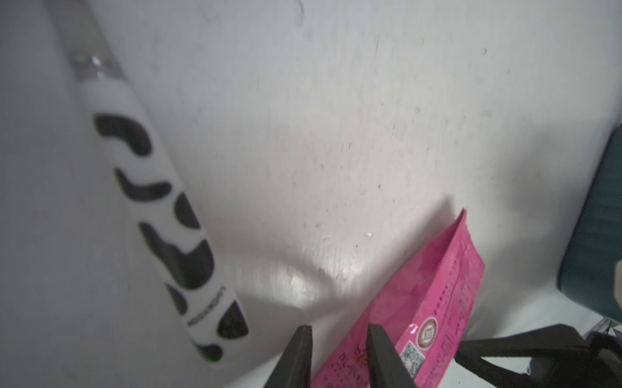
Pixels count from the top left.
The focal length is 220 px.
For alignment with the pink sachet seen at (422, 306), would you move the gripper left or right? right
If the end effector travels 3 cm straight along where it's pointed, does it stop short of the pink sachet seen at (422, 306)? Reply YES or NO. NO
